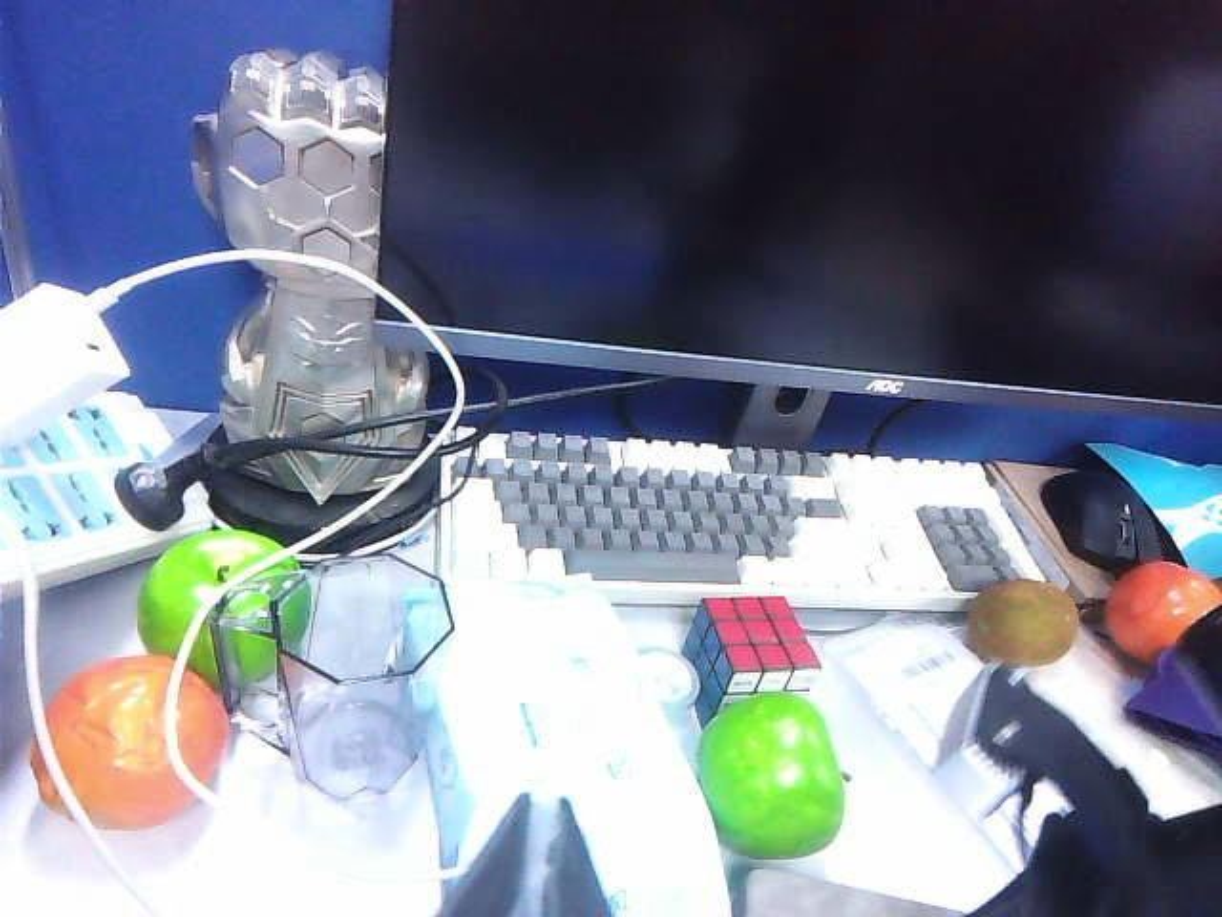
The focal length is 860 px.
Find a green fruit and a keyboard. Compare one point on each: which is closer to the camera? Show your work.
Green fruit: at (770, 772), depth ≈ 42.0 cm
Keyboard: at (673, 524), depth ≈ 60.0 cm
Depths: 42.0 < 60.0
Closer to the camera: green fruit
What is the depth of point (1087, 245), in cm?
50.7
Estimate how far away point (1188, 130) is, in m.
0.470
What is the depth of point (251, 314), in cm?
51.8
